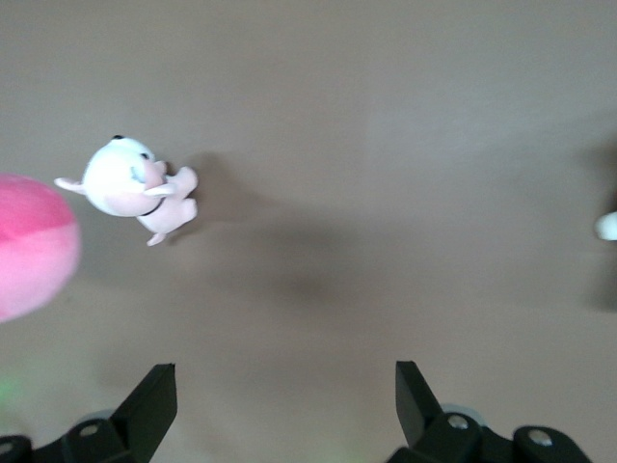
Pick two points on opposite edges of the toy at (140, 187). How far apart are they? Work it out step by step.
True size: about 18.5 cm
Opposite edges: (93, 156), (190, 220)
Size in the image = sqrt((190 - 93)^2 + (220 - 156)^2) = 116 px
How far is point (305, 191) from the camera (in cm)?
61.5
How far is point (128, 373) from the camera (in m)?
0.749
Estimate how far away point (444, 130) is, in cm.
55.5
